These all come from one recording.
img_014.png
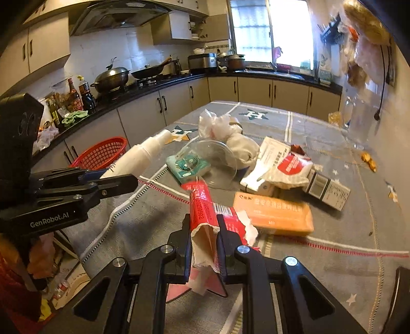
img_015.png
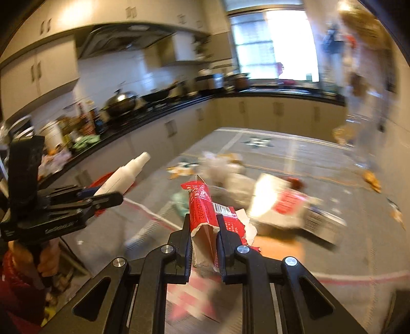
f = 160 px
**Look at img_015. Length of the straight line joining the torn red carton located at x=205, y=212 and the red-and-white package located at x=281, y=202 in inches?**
6.8 inches

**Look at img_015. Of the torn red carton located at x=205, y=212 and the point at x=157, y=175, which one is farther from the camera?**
The point at x=157, y=175

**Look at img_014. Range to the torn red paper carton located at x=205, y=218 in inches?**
3.8 inches

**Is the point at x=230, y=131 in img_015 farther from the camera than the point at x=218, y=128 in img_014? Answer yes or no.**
Yes

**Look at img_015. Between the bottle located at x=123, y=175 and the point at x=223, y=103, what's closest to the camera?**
The bottle located at x=123, y=175

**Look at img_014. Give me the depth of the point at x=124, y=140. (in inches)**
16.0 inches

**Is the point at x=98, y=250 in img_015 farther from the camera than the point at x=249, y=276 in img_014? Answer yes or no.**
Yes

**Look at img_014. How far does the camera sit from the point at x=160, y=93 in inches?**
42.4 inches

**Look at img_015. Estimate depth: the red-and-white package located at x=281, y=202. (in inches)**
8.9 inches

